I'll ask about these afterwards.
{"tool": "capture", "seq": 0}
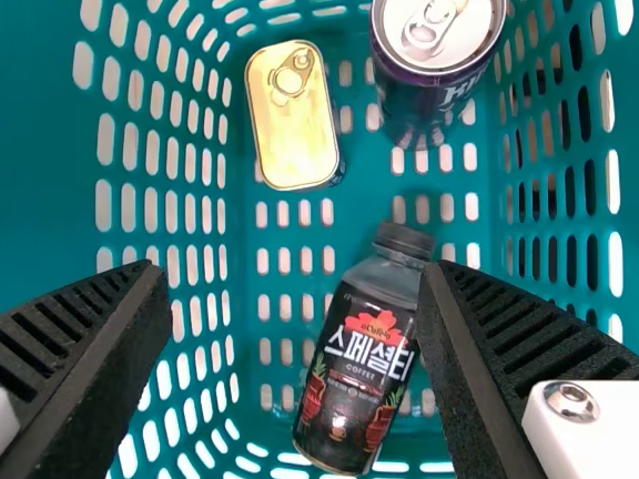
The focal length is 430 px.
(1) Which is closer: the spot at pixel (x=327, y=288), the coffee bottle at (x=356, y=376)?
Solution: The coffee bottle at (x=356, y=376) is closer to the camera.
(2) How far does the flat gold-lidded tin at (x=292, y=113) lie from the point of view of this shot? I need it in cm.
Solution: Around 29.4 cm.
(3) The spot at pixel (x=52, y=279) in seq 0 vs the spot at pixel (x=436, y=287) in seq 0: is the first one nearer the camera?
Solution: No
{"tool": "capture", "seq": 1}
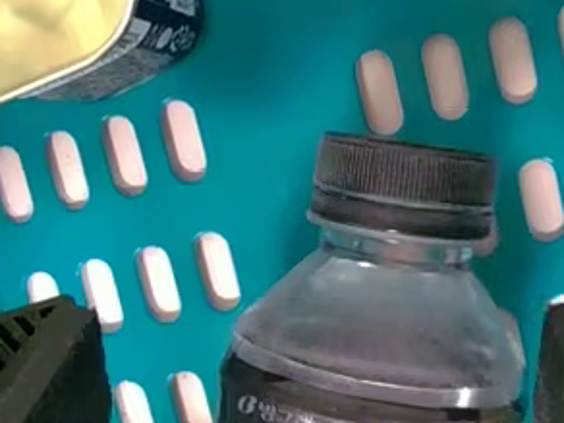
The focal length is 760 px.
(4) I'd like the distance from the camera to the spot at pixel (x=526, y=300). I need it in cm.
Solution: Around 19.9 cm.
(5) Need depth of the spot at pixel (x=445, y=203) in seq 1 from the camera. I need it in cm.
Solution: The depth is 14.9 cm.
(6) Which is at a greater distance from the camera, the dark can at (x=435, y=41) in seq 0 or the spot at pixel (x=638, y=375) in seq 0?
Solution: I think the dark can at (x=435, y=41) in seq 0.
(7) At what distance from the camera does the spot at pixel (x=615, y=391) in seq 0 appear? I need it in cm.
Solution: Roughly 6.6 cm from the viewpoint.
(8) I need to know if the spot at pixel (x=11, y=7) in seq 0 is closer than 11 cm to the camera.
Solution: No
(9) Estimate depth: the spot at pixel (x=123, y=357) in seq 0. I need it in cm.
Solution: I'd say 9.0 cm.
